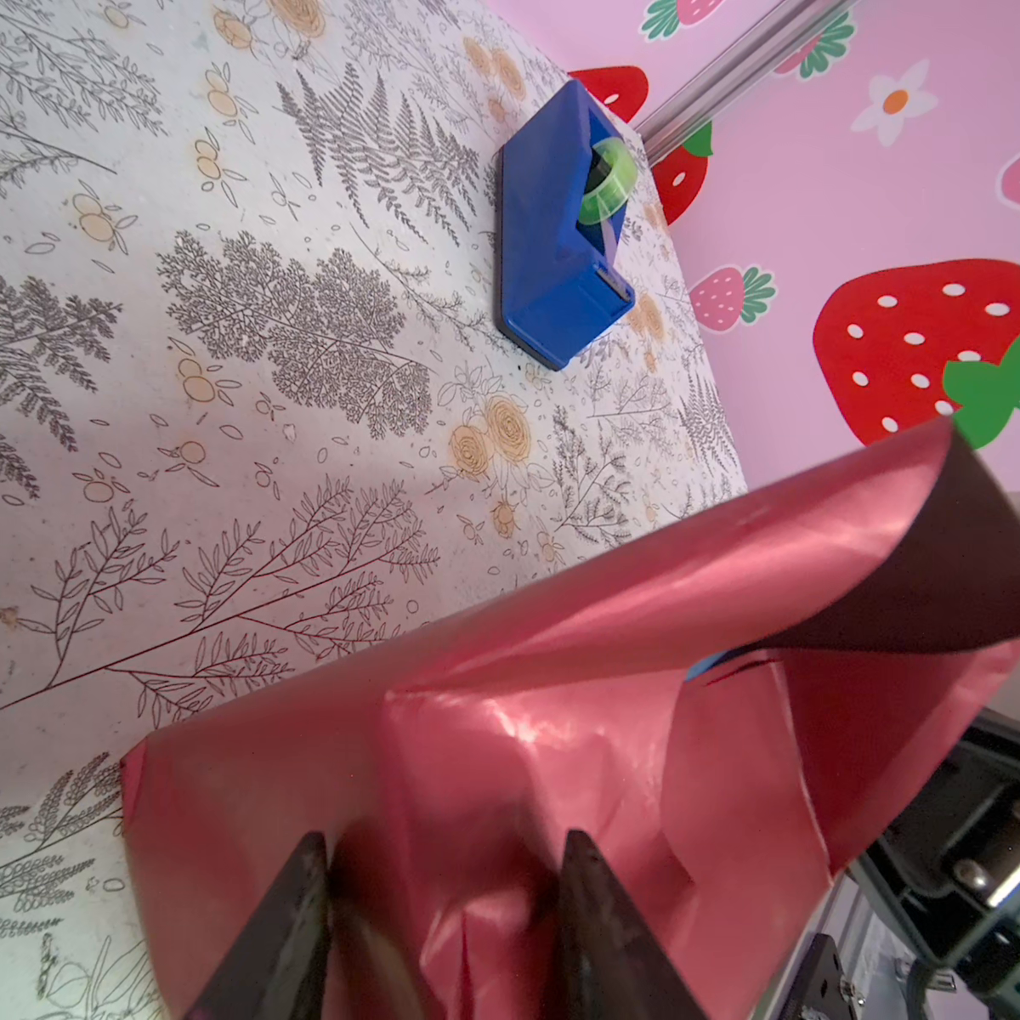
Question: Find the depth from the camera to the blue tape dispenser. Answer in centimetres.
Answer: 34.2

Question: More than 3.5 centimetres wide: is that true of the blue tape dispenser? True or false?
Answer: True.

